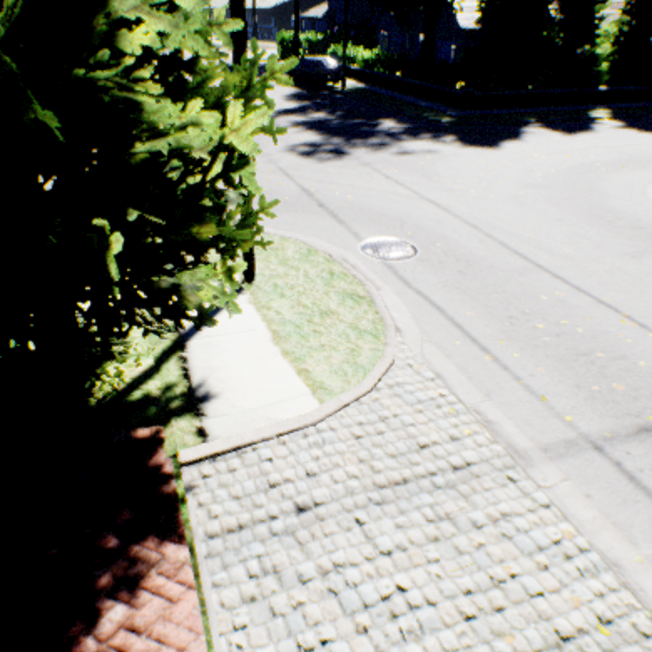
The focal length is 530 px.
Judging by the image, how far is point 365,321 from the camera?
8002mm

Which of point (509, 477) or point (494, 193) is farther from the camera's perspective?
point (494, 193)

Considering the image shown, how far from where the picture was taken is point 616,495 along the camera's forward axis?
212 inches

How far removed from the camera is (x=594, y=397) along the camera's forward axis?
6759mm

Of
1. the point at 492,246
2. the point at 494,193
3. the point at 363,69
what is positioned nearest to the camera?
the point at 492,246

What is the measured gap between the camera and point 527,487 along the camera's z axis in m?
5.43

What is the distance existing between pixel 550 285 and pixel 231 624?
769 centimetres

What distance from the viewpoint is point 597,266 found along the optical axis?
33.5ft

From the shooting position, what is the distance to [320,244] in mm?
10748

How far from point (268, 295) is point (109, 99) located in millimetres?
4489

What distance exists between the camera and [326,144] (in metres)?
18.8

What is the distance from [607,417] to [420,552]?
3153mm

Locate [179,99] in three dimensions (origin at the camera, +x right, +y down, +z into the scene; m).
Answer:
(-1.35, -2.09, 4.82)

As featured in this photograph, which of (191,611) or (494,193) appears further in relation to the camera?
(494,193)

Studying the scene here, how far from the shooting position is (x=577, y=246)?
36.3 ft

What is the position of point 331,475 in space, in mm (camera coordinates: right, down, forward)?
(51, 1498, 5435)

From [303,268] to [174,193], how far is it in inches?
209

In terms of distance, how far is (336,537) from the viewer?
4.82m

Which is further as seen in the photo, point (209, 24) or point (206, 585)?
point (209, 24)

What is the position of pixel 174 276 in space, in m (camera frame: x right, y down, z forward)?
(-1.38, -0.45, 4.79)

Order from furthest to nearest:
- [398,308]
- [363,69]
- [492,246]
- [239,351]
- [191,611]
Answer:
1. [363,69]
2. [492,246]
3. [398,308]
4. [239,351]
5. [191,611]

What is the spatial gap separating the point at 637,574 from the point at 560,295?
5333mm

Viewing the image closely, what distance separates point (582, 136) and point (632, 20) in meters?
12.7
